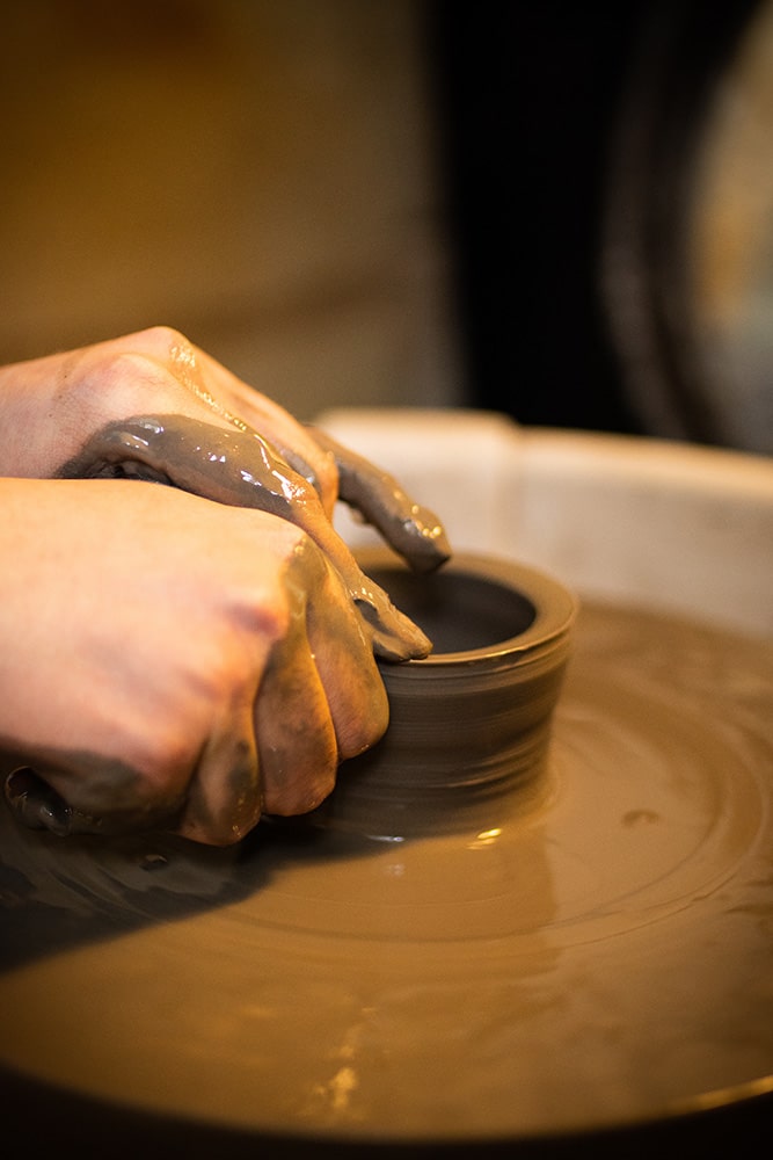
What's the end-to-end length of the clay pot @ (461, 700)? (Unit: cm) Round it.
approximately 11 cm
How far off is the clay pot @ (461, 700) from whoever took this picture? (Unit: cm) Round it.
approximately 64 cm
